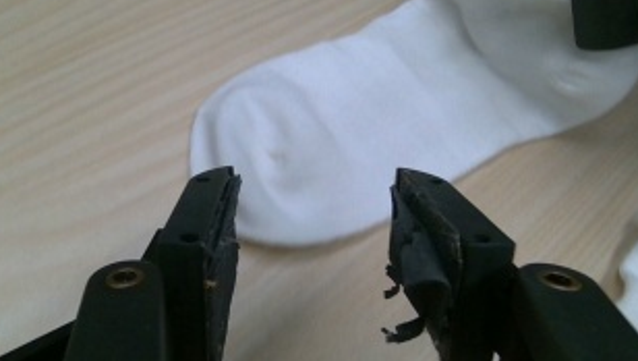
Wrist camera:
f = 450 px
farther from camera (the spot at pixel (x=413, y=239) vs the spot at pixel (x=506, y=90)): spot at pixel (x=506, y=90)
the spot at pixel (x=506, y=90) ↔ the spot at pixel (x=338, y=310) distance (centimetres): 12.3
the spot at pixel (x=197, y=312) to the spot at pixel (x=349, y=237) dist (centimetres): 8.6
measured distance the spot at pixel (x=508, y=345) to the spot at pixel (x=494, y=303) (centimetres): 0.7
